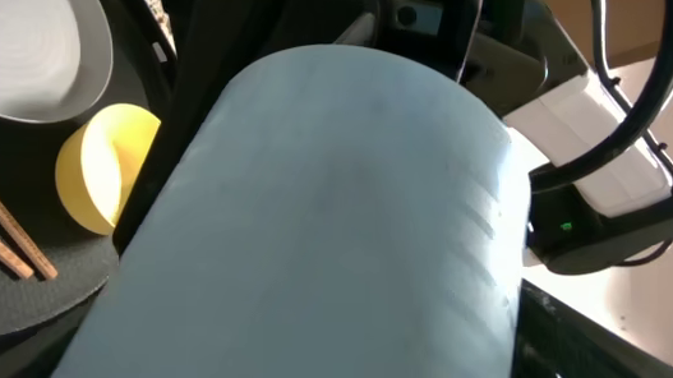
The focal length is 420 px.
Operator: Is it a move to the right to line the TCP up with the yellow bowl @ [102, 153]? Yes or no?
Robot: No.
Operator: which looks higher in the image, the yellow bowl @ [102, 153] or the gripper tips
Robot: The yellow bowl @ [102, 153] is higher in the image.
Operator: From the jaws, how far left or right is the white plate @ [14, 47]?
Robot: Relative to the jaws, the side-to-side position of the white plate is 25 centimeters left.
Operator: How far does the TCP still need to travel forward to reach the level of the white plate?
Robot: The axial distance from the jaws to the white plate is 26 centimeters.
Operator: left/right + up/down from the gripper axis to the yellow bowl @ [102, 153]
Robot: In the tool frame, pointing the fingers straight at the yellow bowl @ [102, 153] calls for a shift of 20 centimeters left and 10 centimeters down.
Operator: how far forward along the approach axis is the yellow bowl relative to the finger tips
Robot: Projected onto the approach axis, the distance from the fingertips to the yellow bowl comes to 27 centimeters.
